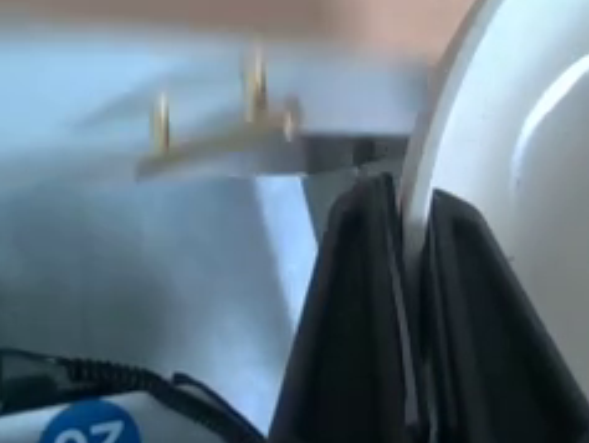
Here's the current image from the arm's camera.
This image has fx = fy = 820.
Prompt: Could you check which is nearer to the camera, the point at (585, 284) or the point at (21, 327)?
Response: The point at (585, 284) is in front.

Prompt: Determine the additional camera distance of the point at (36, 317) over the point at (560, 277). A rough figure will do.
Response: Depth difference is 793 mm.

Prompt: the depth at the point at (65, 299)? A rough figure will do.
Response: It's about 979 mm away.

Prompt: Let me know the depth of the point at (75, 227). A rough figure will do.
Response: 988 mm or so.

